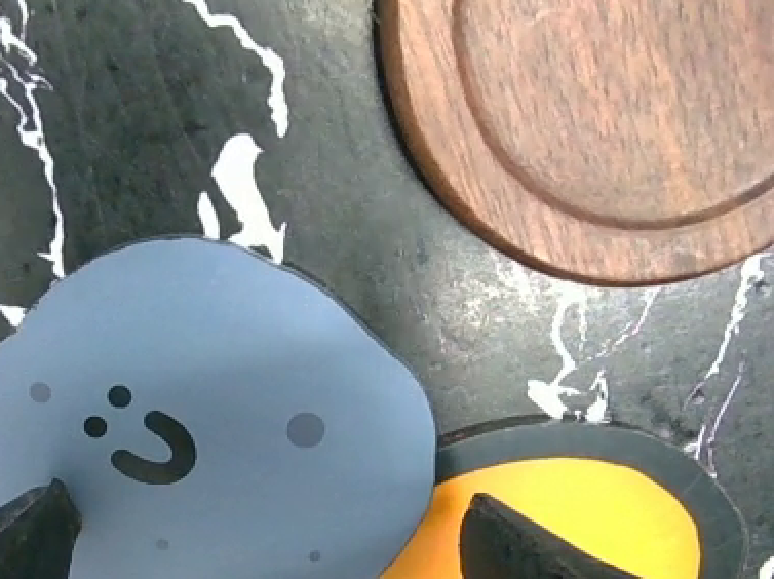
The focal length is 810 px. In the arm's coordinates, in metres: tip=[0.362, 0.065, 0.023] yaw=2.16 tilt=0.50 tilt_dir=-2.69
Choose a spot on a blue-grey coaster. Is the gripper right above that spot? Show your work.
Blue-grey coaster: pixel (237, 442)
Spot straight below the gripper: (260, 510)
Error right in the picture ≈ -0.004 m
Error up in the picture ≈ 0.014 m
Picture right, in the arm's axes = (cos(yaw), sin(yaw)) = (cos(2.16), sin(2.16)) = (-0.556, 0.831)
Picture up, in the arm's axes = (-sin(yaw), cos(yaw)) = (-0.831, -0.556)
Move = error right × picture right + error up × picture up = -0.004 × (-0.556, 0.831) + 0.014 × (-0.831, -0.556) = (-0.009, -0.011) m
Target = tip + move = (0.362, 0.065) + (-0.009, -0.011) = (0.353, 0.054) m
Distance to move = √((-0.009)² + (-0.011)²) = 0.014 m
Lined up (within 0.02 m)? 0.014 < 0.02, so yes
